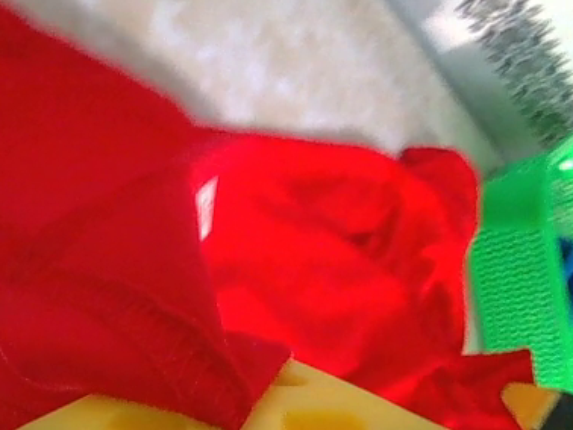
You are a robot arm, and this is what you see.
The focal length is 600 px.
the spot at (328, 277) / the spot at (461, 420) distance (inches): 5.7
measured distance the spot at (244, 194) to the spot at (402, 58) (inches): 11.7
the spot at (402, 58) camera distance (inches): 22.7
